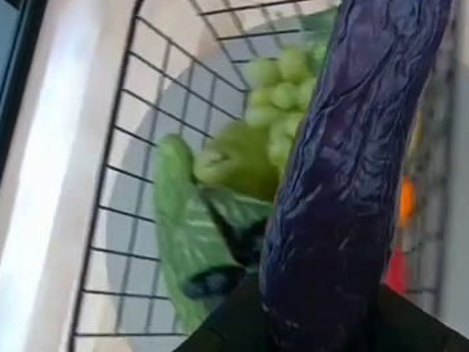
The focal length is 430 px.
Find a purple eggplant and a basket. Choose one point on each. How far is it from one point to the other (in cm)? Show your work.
Purple eggplant: pixel (331, 227), depth ≈ 7.8 cm
Basket: pixel (121, 326), depth ≈ 42.9 cm
Offset across the image ≈ 19.4 cm
Depth offset = 42.9 - 7.8 = 35.1 cm
Straight-line distance = √(offset across the image² + depth offset²) = √(19.4² + 35.1²) = 40.1 cm
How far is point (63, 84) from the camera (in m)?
0.538
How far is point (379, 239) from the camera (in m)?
0.080
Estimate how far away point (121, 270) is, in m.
0.443
